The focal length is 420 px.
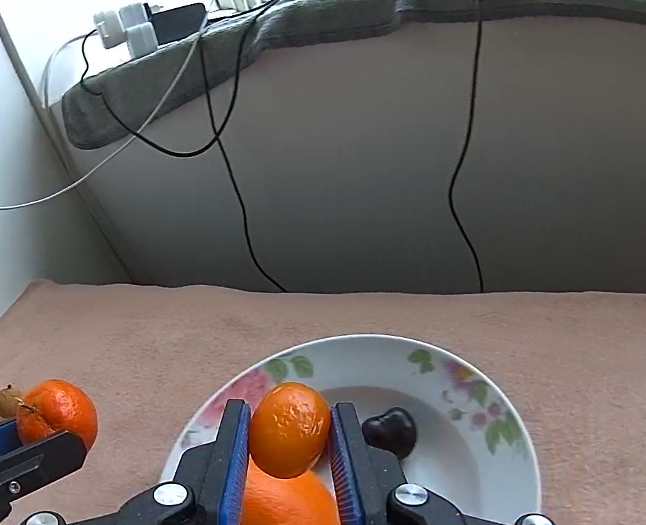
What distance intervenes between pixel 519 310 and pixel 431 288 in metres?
0.196

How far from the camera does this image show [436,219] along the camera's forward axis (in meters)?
0.400

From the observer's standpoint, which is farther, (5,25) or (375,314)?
(5,25)

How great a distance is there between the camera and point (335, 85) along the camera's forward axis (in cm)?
35.0

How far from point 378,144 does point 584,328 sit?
234mm

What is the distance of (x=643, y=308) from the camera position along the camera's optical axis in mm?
227

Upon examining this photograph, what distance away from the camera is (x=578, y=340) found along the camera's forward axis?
0.226 m

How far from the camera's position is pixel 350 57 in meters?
0.331

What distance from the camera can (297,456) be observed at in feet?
0.347

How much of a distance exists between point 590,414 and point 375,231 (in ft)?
0.927

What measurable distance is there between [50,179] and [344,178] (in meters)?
0.402

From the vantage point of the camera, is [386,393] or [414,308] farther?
[414,308]

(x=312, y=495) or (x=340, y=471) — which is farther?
(x=312, y=495)

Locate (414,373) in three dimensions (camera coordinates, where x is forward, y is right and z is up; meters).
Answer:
(0.211, 0.048, -0.056)

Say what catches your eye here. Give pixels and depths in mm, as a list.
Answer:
- smaller orange mandarin (288, 428): 107 mm

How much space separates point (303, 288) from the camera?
510mm

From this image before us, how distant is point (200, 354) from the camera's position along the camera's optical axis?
292mm

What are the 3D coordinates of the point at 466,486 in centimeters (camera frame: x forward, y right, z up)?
(16.6, 6.8, -10.0)
